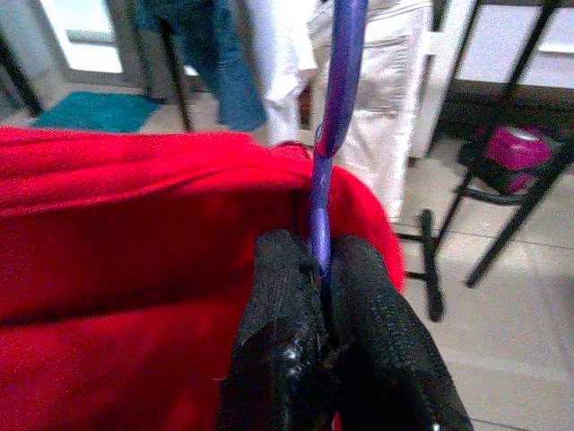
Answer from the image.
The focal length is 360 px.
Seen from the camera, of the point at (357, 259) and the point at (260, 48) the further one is the point at (260, 48).
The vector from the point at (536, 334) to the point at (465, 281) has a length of 18.5 cm.
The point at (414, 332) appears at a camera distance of 6.1 cm.
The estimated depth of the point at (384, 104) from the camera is 63.5 cm.
